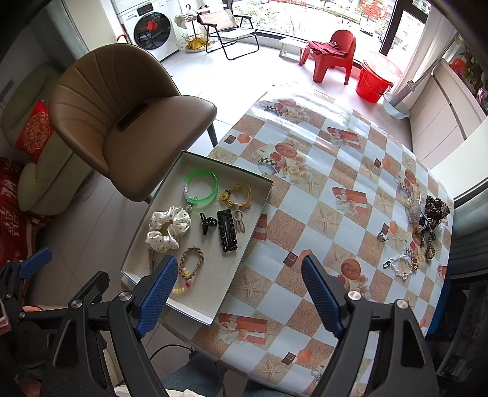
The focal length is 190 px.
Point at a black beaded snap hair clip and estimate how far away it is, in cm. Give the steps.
Position in the image: (224, 216)
Edge pixels: (224, 210), (230, 250)
Span in pixels = √((230 - 224)² + (250 - 210)²) = 40 px
True span ≈ 7.9 cm
Distance = focal length × true span / span in pixels = 190 × 7.9 / 40 = 37.5 cm
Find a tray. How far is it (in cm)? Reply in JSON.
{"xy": [200, 302], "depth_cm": 31.8}
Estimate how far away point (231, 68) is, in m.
1.407
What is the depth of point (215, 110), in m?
0.657
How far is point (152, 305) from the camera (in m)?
0.083
